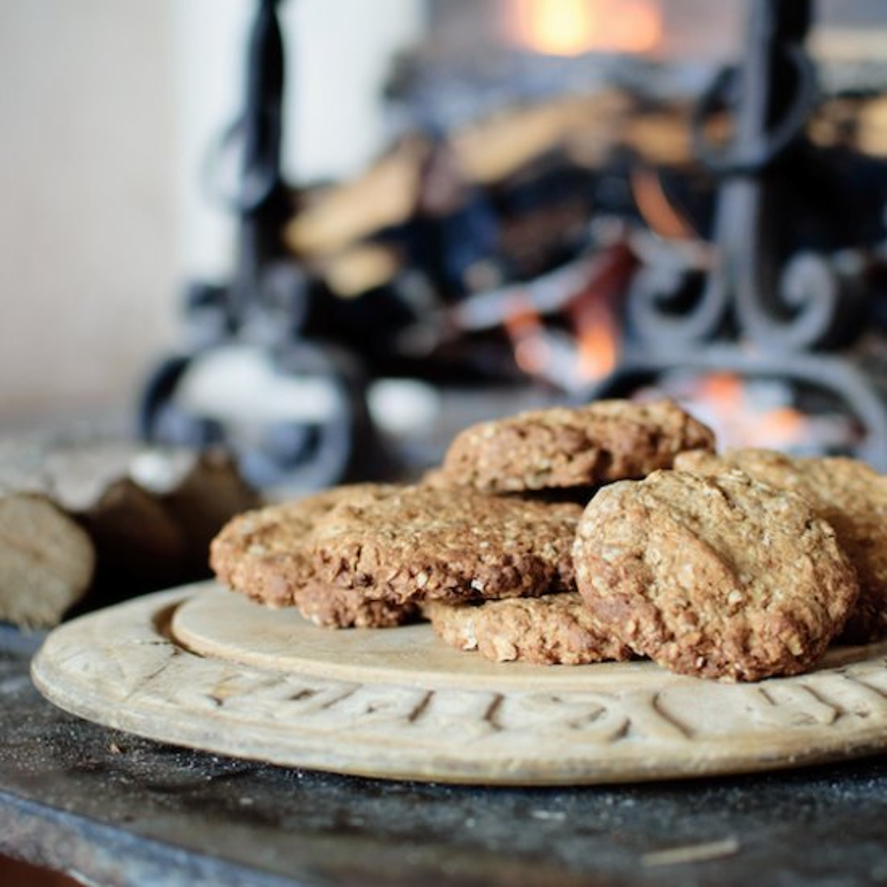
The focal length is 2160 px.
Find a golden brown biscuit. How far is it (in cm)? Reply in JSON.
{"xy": [713, 574], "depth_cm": 56.0}
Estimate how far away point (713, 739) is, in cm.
54.0
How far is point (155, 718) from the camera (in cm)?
56.1
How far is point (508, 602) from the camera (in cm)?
58.0
